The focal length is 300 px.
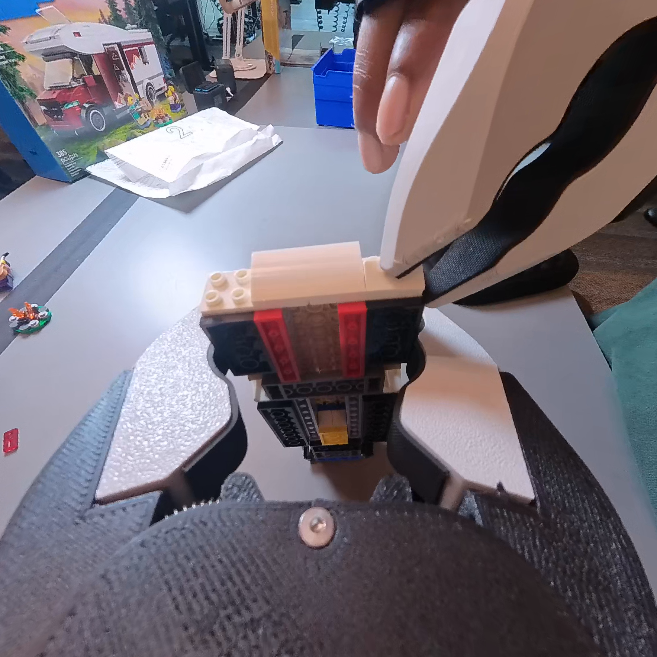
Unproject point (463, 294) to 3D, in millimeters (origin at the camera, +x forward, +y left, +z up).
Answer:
(88, -39, 10)

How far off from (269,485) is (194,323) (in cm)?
16.0

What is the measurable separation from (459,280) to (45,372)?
34.1cm

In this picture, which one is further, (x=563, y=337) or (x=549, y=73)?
(x=563, y=337)

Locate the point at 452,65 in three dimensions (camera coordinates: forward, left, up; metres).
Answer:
(0.060, -0.025, 0.053)

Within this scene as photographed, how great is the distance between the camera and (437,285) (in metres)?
0.087

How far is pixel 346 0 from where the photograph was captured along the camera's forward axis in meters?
2.094

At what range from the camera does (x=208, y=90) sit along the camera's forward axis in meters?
0.658

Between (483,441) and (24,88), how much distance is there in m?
0.611

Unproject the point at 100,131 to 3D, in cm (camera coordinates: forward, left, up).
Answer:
(44.9, 35.8, 31.0)

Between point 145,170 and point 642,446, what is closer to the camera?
point 642,446

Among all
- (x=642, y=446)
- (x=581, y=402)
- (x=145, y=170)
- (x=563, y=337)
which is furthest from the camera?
(x=145, y=170)

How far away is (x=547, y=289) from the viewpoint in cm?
33.6

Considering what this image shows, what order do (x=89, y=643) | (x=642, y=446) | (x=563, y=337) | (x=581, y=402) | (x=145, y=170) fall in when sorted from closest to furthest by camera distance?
(x=89, y=643) → (x=642, y=446) → (x=581, y=402) → (x=563, y=337) → (x=145, y=170)

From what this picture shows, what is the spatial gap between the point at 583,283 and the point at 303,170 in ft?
5.134

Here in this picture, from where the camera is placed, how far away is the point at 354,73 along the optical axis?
89mm

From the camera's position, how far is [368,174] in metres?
0.486

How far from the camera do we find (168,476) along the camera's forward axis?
6.0cm

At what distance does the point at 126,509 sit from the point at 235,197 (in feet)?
1.485

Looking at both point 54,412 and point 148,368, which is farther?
point 54,412

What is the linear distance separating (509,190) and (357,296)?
52 millimetres

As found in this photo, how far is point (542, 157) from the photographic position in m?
0.082

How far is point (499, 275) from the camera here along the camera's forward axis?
8.3 centimetres
